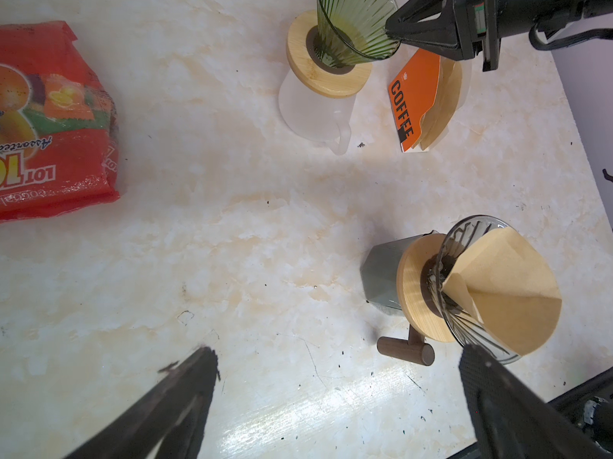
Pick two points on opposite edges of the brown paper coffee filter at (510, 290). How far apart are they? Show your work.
Actual size ~ 9.6 cm
Opposite edges: (466, 249), (553, 329)
Size in the image = sqrt((553 - 466)**2 + (329 - 249)**2) = 118 px
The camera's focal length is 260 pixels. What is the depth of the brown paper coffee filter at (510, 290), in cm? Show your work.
Depth = focal length * actual size / size in the image = 260 * 9.6 / 118 = 21.2 cm
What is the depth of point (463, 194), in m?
0.442
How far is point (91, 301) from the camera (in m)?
0.252
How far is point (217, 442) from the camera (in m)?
0.261
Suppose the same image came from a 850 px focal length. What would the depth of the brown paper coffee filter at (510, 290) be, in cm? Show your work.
Depth = focal length * actual size / size in the image = 850 * 9.6 / 118 = 69.2 cm
